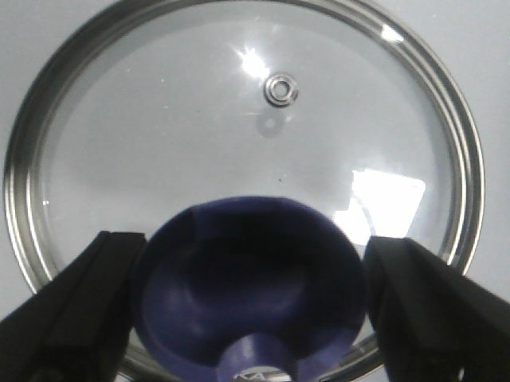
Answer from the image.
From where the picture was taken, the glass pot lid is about 143 mm away.
